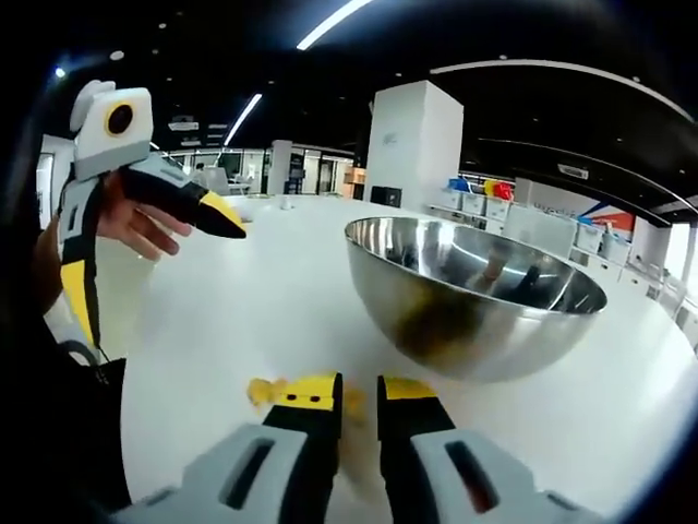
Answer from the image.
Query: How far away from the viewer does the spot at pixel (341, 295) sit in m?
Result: roughly 0.258 m
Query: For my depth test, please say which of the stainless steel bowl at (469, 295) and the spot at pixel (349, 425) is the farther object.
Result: the spot at pixel (349, 425)
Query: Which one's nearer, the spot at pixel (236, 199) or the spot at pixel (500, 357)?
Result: the spot at pixel (500, 357)
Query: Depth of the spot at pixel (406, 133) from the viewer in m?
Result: roughly 2.711 m
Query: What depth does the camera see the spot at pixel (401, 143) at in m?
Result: roughly 2.792 m
